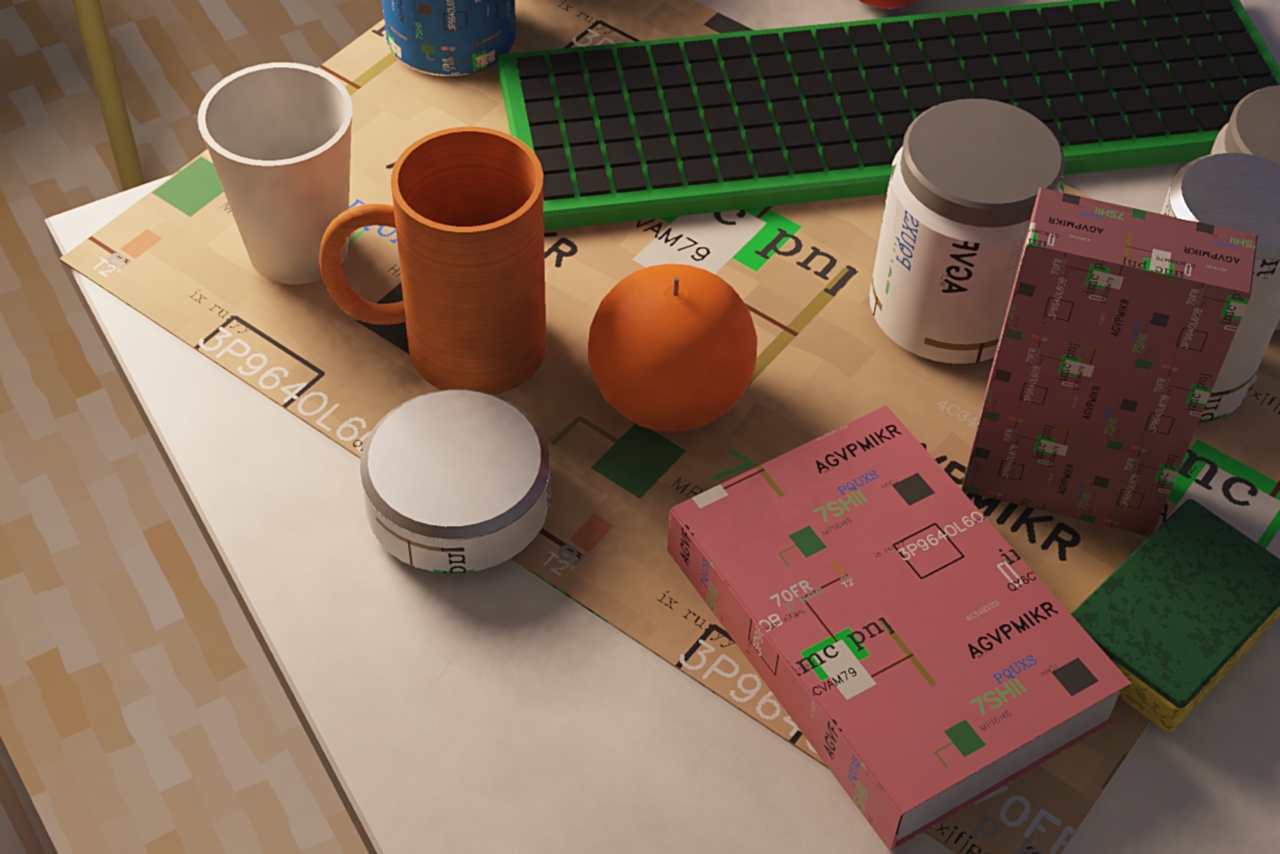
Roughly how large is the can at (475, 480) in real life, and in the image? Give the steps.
Actual size: about 8.2 cm
Edges: (362, 484), (549, 478)
Size in pixels = sqrt((549 - 362)^2 + (484 - 478)^2) = 187 px
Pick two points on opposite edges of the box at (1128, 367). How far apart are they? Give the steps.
Actual size: about 8.9 cm
Edges: (1001, 334), (1211, 389)
Size in pixels = sqrt((1211 - 1001)^2 + (389 - 334)^2) = 217 px
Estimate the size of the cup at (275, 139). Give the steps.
Actual size: about 10.8 cm
Edges: (275, 63), (275, 281)
Size in pixels = 281 - 63 = 218 px
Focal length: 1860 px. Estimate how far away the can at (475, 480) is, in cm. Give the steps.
Distance from the camera = focal length * actual size / size in pixels = 1860 * 8.2 / 187 = 81.6 cm
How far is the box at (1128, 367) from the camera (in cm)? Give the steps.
Distance from the camera = focal length * actual size / size in pixels = 1860 * 8.9 / 217 = 76.3 cm
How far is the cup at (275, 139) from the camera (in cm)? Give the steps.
Distance from the camera = focal length * actual size / size in pixels = 1860 * 10.8 / 218 = 92.1 cm
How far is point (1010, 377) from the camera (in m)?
0.801
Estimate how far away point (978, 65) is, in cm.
103.4
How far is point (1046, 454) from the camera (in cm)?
83.2
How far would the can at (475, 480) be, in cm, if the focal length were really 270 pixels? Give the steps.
Distance from the camera = focal length * actual size / size in pixels = 270 * 8.2 / 187 = 11.8 cm
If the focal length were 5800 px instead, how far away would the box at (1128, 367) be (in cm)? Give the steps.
Distance from the camera = focal length * actual size / size in pixels = 5800 * 8.9 / 217 = 237.9 cm
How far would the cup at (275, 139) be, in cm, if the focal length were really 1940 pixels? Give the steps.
Distance from the camera = focal length * actual size / size in pixels = 1940 * 10.8 / 218 = 96.1 cm
